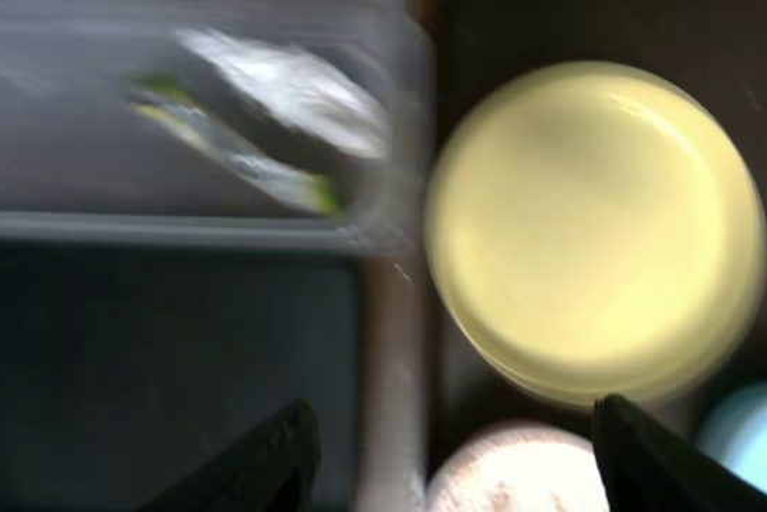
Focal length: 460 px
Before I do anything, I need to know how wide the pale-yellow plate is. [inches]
roughly 7.2 inches
